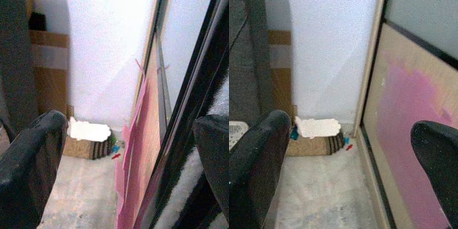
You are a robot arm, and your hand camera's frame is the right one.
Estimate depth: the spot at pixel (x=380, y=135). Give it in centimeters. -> 91.5
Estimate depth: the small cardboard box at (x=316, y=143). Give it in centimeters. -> 109.6
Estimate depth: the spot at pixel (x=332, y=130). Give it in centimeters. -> 116.0
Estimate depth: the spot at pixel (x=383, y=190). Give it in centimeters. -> 85.0
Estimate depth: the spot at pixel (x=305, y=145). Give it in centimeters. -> 107.8
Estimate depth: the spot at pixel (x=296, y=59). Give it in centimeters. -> 102.4
